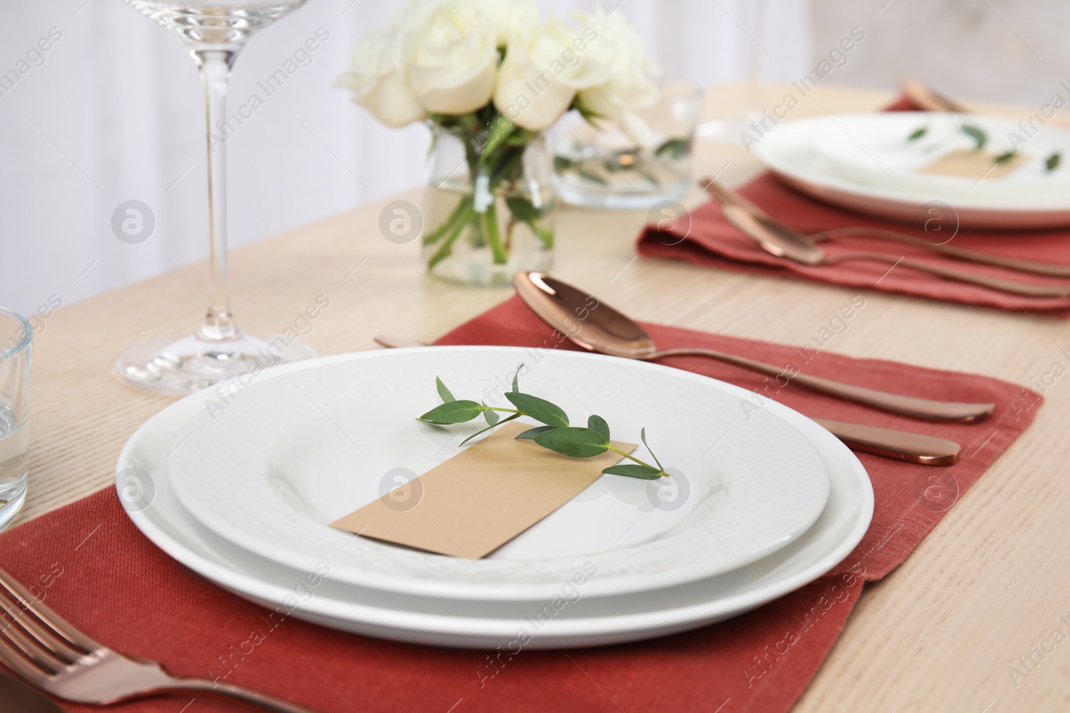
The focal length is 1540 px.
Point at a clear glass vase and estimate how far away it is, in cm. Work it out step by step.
Position in the image: (487, 208)
Edge pixels: (487, 284), (489, 133)
Span in pixels = √((489 − 487)² + (284 − 133)²) = 151 px
Physical span ≈ 7.9 cm
Depth = focal length × physical span / span in pixels = 1540 × 7.9 / 151 = 80.6 cm
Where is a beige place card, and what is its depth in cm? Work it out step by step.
Position in the image: (481, 495)
Edge pixels: (331, 525), (634, 446)
Span in pixels = √((634 − 331)² + (525 − 446)²) = 313 px
Physical span ≈ 10.3 cm
Depth = focal length × physical span / span in pixels = 1540 × 10.3 / 313 = 50.7 cm
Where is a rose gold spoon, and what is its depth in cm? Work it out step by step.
Position in the image: (636, 344)
Edge pixels: (517, 293), (984, 417)
Span in pixels = √((984 − 517)² + (417 − 293)²) = 483 px
Physical span ≈ 21.4 cm
Depth = focal length × physical span / span in pixels = 1540 × 21.4 / 483 = 68.2 cm
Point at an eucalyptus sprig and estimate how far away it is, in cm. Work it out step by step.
Position in the image: (547, 431)
Edge pixels: (440, 397), (667, 474)
Span in pixels = √((667 − 440)² + (474 − 397)²) = 240 px
Physical span ≈ 8.3 cm
Depth = focal length × physical span / span in pixels = 1540 × 8.3 / 240 = 53.3 cm
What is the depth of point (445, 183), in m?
0.794
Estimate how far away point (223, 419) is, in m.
0.529
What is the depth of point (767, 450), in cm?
52.2
